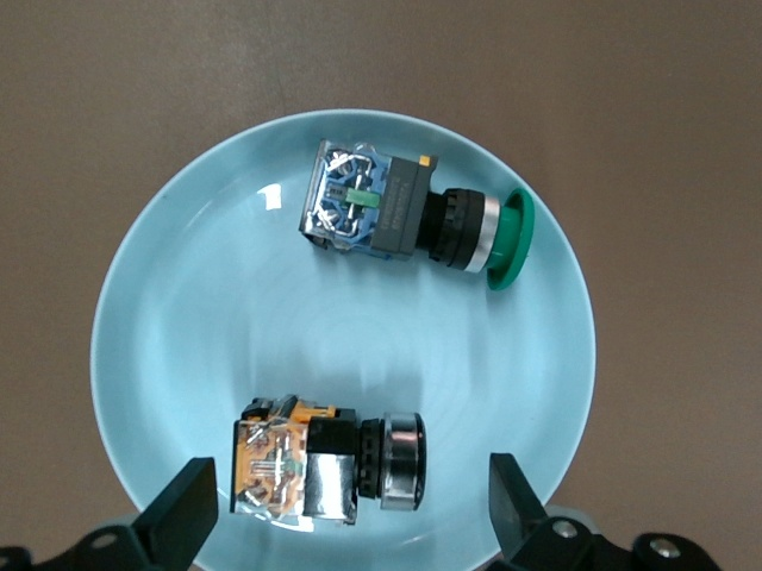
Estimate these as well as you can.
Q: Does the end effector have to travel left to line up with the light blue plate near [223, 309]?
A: Yes.
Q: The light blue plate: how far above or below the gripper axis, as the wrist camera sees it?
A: 53 mm up.
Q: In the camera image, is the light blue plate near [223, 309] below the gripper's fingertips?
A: No.
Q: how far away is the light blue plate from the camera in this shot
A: 178 mm.
